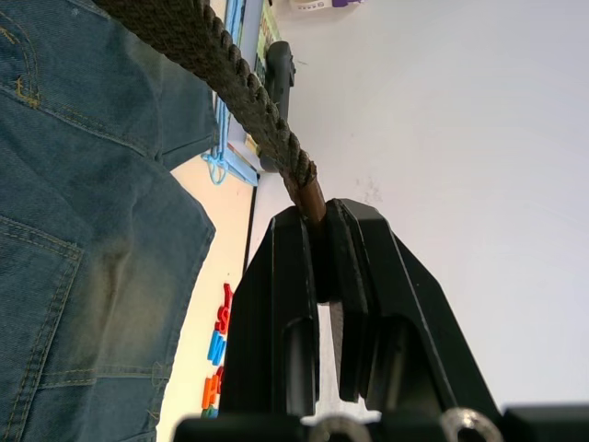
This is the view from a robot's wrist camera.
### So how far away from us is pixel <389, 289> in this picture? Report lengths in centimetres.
I'd estimate 6.2 centimetres.

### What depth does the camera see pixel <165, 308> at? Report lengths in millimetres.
About 394 millimetres from the camera.

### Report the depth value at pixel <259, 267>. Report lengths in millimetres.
It's 71 millimetres away.

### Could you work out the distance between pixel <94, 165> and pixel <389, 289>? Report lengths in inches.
My estimate is 10.7 inches.

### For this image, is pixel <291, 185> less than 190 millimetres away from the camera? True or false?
true

